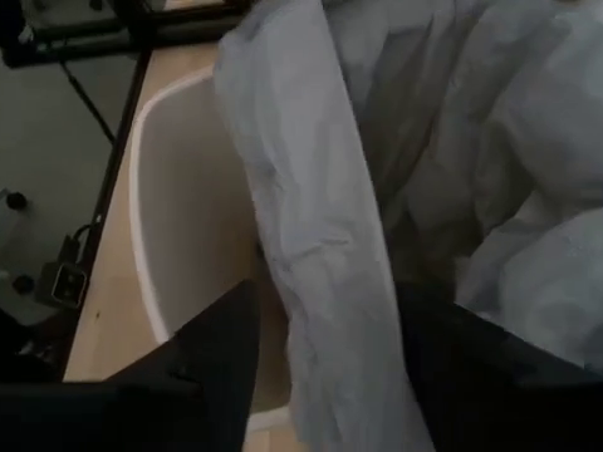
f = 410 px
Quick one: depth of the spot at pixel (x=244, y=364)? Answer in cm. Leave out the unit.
8.4
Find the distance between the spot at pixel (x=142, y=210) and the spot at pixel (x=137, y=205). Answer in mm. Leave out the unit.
4
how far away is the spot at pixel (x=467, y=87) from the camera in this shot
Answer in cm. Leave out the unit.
22.7
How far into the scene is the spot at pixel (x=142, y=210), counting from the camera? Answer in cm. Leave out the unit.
19.2
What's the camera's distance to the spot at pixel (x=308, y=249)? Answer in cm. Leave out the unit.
10.8
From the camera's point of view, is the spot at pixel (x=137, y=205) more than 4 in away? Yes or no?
Yes.
